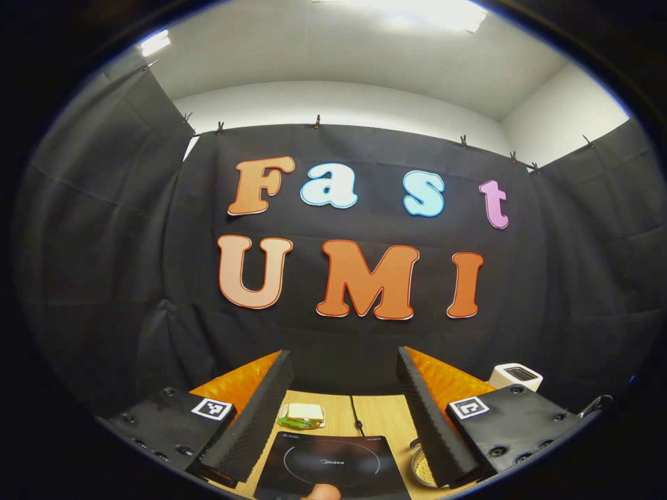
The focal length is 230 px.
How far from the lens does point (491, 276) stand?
745 mm

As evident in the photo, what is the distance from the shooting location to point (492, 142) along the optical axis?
174.5 centimetres

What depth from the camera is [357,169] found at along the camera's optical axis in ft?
2.994

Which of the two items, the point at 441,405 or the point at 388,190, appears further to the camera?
the point at 388,190

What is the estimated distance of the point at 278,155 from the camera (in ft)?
3.149

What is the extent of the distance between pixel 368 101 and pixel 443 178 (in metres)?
1.708

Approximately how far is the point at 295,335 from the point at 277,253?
359 millimetres

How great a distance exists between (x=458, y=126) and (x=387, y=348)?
8.168 feet

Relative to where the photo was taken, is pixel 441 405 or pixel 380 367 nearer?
pixel 441 405

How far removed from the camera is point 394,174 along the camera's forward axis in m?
0.894

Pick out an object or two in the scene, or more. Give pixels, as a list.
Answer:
- cooktop (329, 467)

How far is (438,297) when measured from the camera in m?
0.743

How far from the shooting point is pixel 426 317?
738 millimetres

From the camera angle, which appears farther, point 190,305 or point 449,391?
point 190,305

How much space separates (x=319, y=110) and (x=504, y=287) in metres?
2.221

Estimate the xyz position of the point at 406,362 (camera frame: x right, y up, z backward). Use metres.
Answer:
(0.045, -0.080, -0.117)

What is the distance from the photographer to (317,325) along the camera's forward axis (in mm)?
772

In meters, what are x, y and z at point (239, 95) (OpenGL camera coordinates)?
(-1.131, 2.089, -1.842)
